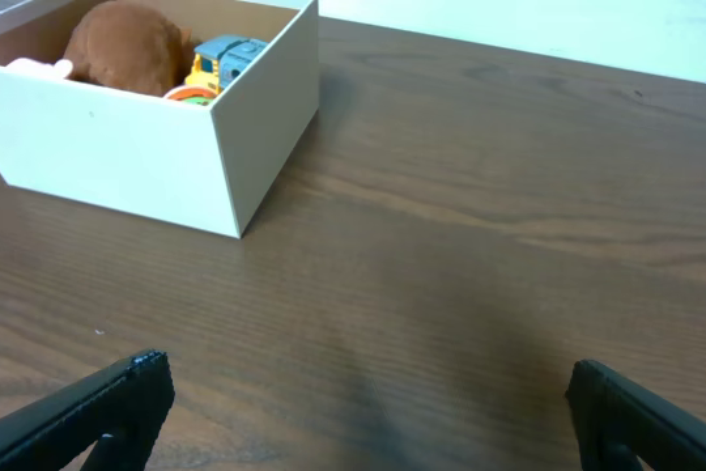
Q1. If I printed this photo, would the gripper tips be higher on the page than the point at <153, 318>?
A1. No.

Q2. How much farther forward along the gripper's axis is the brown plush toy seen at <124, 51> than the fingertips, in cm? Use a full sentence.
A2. The brown plush toy seen at <124, 51> lies ahead of the gripper tips, along the gripper axis, by 28 cm.

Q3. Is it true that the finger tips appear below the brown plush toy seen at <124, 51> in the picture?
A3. Yes.

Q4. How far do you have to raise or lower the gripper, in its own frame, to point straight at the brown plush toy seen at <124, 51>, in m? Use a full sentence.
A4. The up/down offset of the brown plush toy seen at <124, 51> from the tool axis, in the tool frame, is 0.06 m up.

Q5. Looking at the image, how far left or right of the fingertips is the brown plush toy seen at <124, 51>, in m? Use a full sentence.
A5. The horizontal offset in the image from the tool tip to the brown plush toy seen at <124, 51> is 0.19 m left.

